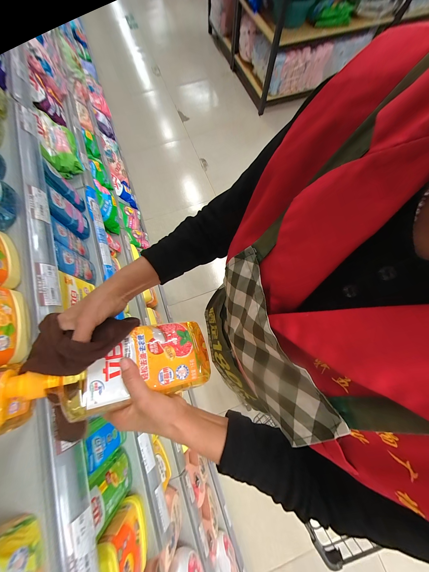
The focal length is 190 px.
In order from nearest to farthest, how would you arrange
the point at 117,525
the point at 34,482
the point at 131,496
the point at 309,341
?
1. the point at 309,341
2. the point at 34,482
3. the point at 117,525
4. the point at 131,496

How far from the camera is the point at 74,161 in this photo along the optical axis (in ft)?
2.412

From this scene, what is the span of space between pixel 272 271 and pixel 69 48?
7.197 ft

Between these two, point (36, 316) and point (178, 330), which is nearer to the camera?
point (178, 330)

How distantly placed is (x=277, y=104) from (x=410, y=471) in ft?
8.764

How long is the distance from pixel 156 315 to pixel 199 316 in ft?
1.263

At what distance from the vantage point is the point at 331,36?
62.81 inches

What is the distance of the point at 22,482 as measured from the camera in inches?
11.18

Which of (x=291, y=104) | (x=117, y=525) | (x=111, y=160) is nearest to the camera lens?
(x=117, y=525)

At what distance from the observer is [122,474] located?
0.478 metres

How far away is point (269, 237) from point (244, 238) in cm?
3.8

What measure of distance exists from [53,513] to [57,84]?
1.463 metres

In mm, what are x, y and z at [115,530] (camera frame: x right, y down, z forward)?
(-207, 510, 402)

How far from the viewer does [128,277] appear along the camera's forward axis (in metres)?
0.287

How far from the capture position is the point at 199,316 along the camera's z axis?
1.484 metres

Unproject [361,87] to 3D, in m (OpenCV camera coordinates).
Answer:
(0.120, -0.162, 0.157)

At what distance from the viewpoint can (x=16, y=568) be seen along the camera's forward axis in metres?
0.229

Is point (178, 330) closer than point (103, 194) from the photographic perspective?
Yes

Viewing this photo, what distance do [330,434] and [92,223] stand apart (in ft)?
2.907

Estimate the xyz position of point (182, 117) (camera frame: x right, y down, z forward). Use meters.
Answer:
(-0.306, -1.629, 1.862)

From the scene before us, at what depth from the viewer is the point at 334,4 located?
1.484 metres

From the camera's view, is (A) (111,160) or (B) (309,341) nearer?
(B) (309,341)

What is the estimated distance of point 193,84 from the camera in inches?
78.38
